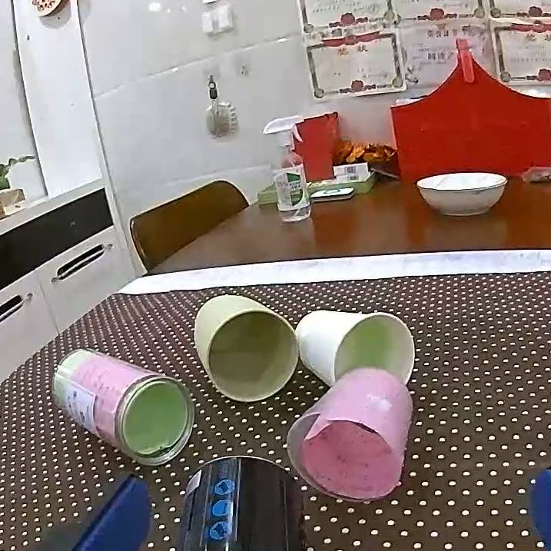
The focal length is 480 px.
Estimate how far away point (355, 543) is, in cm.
25.6
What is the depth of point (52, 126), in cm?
149.6
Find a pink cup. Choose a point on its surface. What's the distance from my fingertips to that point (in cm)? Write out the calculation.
Where the fingertips would meet: pixel (345, 469), depth: about 12.9 cm
Pink cup: pixel (349, 446), depth: about 27.2 cm
Forward = object depth - fingertip depth = 27.2 - 12.9 = 14.3 cm
Right of the fingertips: about 0.3 cm
Down from the fingertips: about 2.6 cm
Total distance = sqrt(forward^2 + right^2 + down^2) = sqrt(14.3^2 + 0.3^2 + 2.6^2) = 14.5 cm
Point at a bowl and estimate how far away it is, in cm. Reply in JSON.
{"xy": [447, 192], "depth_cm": 79.8}
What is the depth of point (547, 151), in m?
1.066
